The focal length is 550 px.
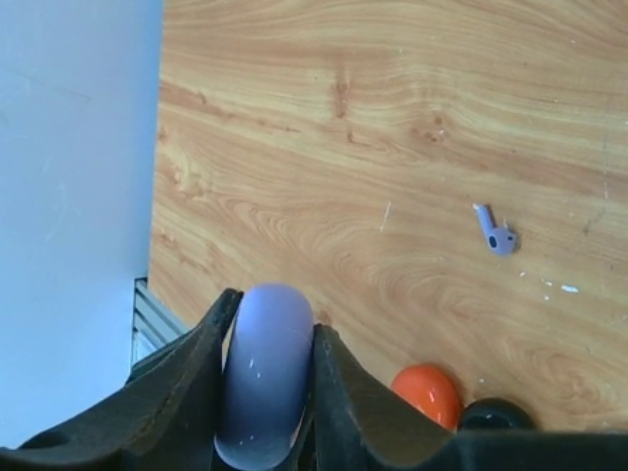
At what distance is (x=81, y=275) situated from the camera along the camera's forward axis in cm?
69.5

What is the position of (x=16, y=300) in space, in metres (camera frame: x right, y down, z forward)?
(-0.365, 0.079, 0.652)

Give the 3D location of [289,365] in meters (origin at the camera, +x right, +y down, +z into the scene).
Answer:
(-0.006, 0.030, 0.127)

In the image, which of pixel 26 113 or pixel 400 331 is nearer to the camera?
pixel 400 331

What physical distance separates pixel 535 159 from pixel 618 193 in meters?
0.046

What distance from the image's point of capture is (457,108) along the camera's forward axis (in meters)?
0.332

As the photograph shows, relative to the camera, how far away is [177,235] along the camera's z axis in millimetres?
639

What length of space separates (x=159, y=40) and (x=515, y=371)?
55.9 cm

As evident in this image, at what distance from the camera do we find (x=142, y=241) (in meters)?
0.733

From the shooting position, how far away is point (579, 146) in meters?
0.278

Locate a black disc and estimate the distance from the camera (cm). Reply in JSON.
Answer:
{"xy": [495, 416], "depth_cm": 29.8}

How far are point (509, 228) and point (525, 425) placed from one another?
0.107 meters

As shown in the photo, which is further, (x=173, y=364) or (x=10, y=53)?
(x=10, y=53)

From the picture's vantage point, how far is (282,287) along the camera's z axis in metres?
0.143

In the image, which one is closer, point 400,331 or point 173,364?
point 173,364

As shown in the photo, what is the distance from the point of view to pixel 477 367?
0.329m

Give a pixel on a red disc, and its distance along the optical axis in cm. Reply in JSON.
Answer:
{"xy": [427, 392], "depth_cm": 33.5}

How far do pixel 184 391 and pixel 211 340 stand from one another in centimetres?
3.5

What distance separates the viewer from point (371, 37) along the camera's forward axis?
38.2 cm
